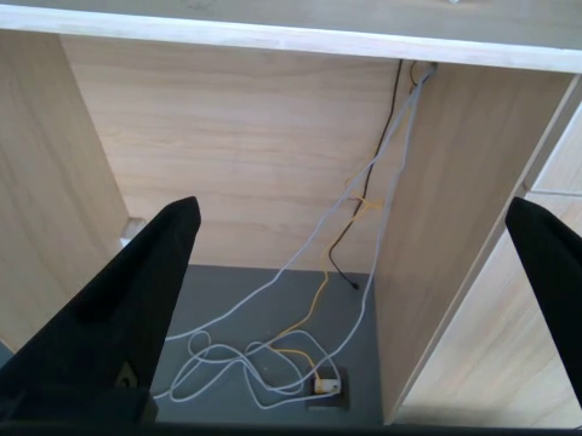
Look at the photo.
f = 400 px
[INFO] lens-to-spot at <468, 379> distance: 0.741 meters
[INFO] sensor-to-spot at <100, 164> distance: 1.066 meters
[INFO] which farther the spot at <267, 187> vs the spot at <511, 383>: The spot at <267, 187>
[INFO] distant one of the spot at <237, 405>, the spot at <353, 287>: The spot at <353, 287>
